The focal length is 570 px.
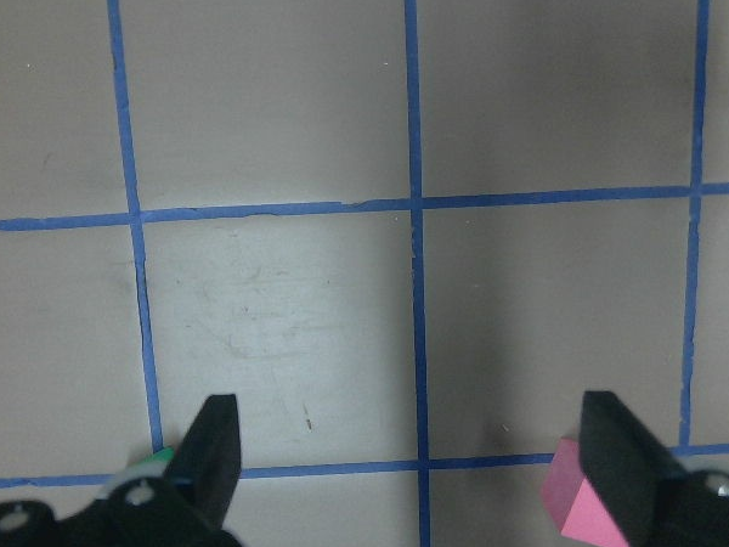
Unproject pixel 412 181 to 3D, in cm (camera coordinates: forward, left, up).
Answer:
(47.9, -4.1, 7.8)

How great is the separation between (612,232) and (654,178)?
0.057m

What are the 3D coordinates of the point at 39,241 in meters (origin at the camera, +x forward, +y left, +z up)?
(0.485, 0.277, 0.027)

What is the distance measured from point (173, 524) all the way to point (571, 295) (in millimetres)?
458

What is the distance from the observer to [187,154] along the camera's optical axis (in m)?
0.474

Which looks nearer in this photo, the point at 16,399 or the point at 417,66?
the point at 417,66

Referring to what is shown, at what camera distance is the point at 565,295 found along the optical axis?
497 mm

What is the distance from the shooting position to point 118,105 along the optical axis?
466 mm

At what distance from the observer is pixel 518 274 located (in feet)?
1.618

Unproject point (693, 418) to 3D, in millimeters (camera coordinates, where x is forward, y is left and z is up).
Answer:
(517, -300, -132)

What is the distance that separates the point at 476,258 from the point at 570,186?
9.9 cm

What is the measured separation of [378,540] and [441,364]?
180 mm

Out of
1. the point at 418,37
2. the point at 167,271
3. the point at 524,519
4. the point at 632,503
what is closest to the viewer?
the point at 632,503

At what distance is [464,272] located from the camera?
1.616 ft

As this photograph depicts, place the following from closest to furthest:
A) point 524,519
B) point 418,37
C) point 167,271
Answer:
1. point 418,37
2. point 167,271
3. point 524,519

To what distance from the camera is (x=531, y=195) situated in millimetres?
481

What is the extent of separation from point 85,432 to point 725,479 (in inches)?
20.92

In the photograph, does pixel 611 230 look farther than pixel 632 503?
Yes

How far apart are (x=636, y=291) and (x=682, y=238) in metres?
0.059

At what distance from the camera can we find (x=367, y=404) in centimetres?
51.2

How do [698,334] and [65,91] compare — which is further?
[698,334]

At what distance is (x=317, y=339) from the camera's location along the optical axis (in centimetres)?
50.2

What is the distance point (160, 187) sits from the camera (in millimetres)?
478
